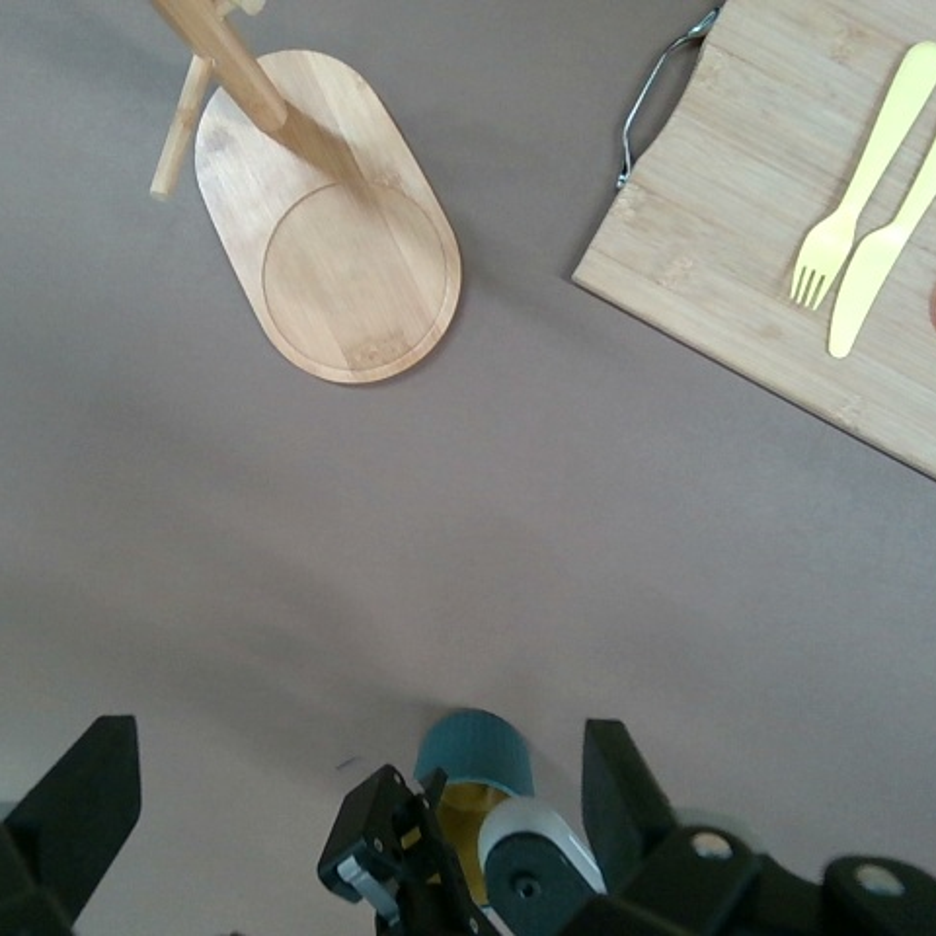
fingertip approach distance the cup at [472, 749]: 287 millimeters
required lateral move for the cup at [472, 749]: Right
